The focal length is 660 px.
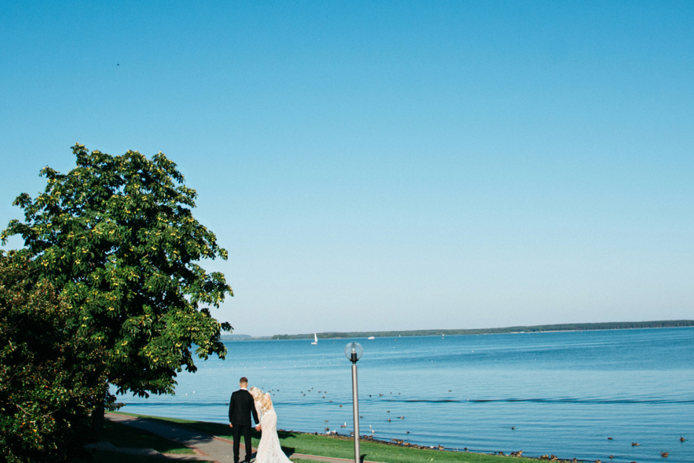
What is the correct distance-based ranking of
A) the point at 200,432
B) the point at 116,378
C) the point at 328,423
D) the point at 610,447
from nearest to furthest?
the point at 116,378, the point at 200,432, the point at 610,447, the point at 328,423

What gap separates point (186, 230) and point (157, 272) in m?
1.92

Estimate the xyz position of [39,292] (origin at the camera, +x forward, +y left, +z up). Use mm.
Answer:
(8958, 4252, -830)

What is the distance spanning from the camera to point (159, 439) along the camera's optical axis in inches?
839

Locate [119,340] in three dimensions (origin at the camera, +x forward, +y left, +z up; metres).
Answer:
(17.14, 5.94, -2.82)

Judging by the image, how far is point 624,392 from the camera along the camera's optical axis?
177ft

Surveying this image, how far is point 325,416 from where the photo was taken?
140 ft

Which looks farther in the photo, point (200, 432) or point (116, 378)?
point (200, 432)

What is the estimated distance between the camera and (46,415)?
24.3 feet

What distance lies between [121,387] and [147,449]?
2.25m

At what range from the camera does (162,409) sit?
52.3 m

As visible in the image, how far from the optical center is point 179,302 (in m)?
18.8

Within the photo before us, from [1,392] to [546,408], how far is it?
4202cm

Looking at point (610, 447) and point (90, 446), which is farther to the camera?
point (610, 447)

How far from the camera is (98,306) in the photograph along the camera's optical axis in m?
16.5

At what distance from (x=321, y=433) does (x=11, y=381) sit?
26702mm

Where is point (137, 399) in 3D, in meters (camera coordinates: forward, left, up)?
(71.58, 22.72, -18.05)

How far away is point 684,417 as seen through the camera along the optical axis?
129 feet

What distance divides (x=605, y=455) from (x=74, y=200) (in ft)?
74.0

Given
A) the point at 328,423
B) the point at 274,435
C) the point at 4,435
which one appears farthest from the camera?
the point at 328,423

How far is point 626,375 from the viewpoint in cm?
7114

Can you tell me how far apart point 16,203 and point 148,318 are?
242 inches

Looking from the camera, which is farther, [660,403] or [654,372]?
[654,372]
